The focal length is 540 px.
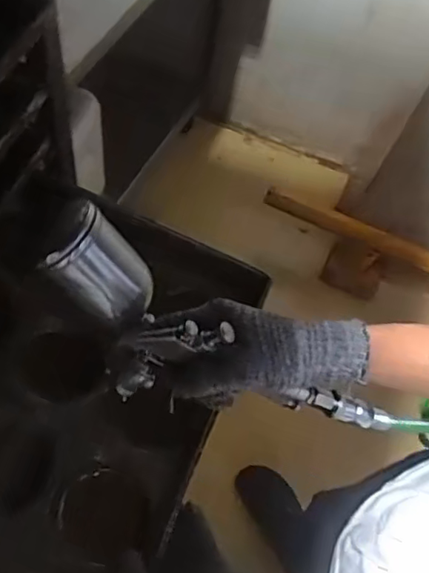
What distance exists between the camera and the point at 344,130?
2.232 meters

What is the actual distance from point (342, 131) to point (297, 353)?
1.989m

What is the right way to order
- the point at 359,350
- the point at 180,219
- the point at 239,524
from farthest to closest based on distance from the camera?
the point at 180,219, the point at 239,524, the point at 359,350

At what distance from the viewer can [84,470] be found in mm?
570

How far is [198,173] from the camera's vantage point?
1.887 meters

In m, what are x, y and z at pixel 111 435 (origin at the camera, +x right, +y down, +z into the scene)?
(-0.115, 0.158, 0.584)

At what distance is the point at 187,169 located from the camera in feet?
6.147

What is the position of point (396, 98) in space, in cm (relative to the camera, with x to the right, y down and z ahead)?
(44.6, -48.6, 144.5)

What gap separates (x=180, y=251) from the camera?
0.675 m

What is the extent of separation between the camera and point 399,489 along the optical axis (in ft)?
1.714

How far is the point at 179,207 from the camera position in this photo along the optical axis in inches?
73.61

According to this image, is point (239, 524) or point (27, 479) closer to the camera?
point (27, 479)

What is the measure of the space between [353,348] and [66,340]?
0.310 m

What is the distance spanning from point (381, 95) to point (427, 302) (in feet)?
2.007

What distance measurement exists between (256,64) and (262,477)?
4.226ft

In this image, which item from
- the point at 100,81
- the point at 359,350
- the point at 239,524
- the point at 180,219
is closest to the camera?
the point at 359,350

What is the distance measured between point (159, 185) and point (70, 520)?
4.666 ft

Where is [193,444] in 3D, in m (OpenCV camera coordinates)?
(-0.027, 0.162, 0.585)

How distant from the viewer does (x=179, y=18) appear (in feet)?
6.467

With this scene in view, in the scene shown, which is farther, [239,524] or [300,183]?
[300,183]

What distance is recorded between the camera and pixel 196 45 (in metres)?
2.102

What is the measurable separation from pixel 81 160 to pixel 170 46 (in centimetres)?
92.4
